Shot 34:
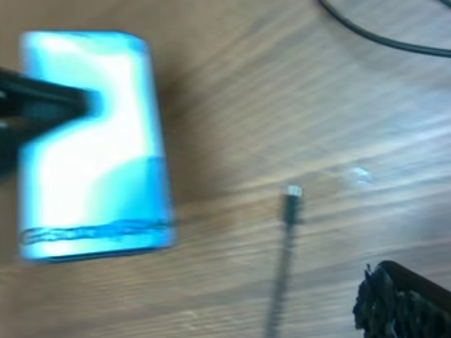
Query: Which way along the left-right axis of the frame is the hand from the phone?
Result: Right
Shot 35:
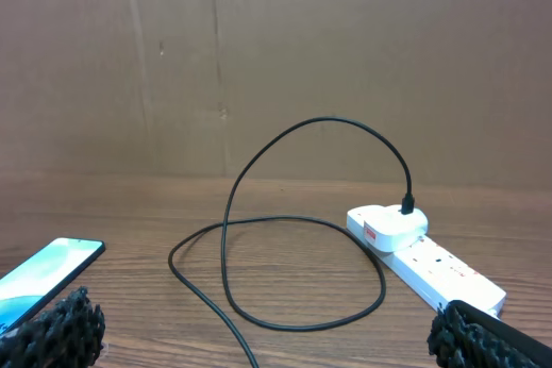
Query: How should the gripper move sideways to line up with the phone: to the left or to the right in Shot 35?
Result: Left
